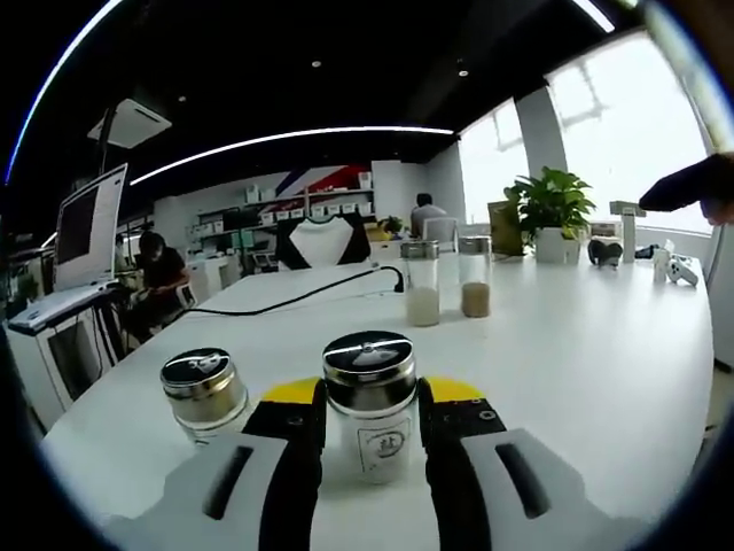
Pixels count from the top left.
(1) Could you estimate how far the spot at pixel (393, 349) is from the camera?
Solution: Approximately 103 millimeters
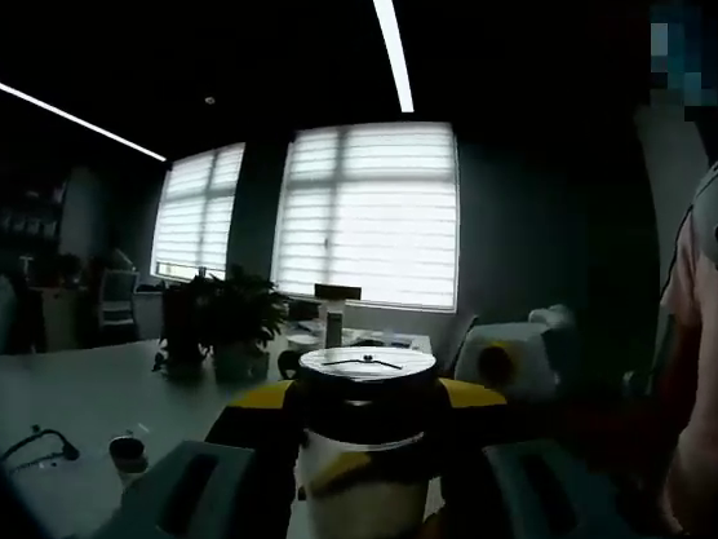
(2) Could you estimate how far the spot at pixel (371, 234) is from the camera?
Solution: Approximately 2415 millimeters
